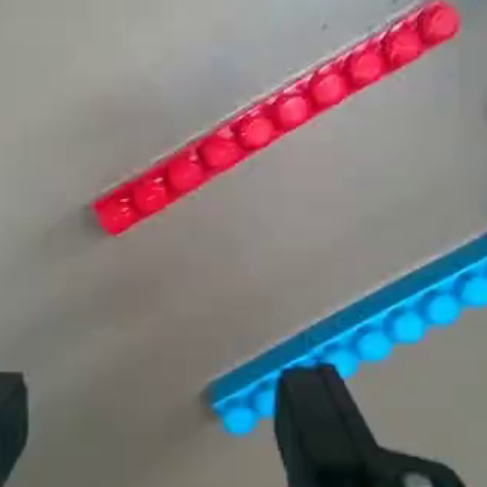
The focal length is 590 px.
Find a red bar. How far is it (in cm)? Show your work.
Pixel: (323, 87)
Edge pixels: (99, 220), (456, 9)
Size in the image = sqrt((456 - 99)^2 + (220 - 9)^2) = 415 px
Real size ≈ 30.5 cm
Depth = focal length * real size / size in the image = 590 * 30.5 / 415 = 43.4 cm
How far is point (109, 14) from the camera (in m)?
0.469
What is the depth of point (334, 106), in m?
0.488
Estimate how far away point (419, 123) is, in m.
0.492
